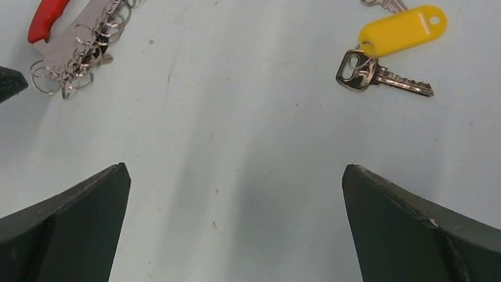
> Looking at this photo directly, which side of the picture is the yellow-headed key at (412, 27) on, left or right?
Right.
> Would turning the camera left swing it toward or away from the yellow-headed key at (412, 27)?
Away from.
